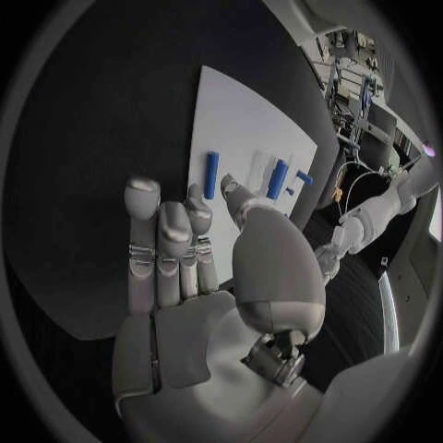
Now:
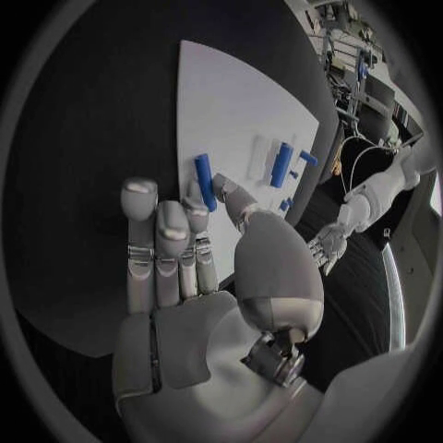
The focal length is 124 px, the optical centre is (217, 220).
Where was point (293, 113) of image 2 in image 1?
[291, 136]
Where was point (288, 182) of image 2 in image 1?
[284, 198]
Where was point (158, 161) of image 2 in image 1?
[174, 156]
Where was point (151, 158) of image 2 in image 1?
[170, 153]
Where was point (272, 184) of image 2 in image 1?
[269, 196]
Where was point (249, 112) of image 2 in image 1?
[252, 130]
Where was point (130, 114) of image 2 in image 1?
[158, 115]
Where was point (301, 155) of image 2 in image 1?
[298, 174]
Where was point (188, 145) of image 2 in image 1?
[200, 149]
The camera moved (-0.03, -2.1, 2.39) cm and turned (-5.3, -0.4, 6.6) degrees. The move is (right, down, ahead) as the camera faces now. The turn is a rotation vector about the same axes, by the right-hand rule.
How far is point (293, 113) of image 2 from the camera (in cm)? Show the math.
In image 1: (291, 136)
Lens distortion: too large to triangulate
Estimated depth ≈ 17.2 cm
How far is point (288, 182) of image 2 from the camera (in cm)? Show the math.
In image 1: (284, 198)
Lens distortion: too large to triangulate
Estimated depth ≈ 29.0 cm
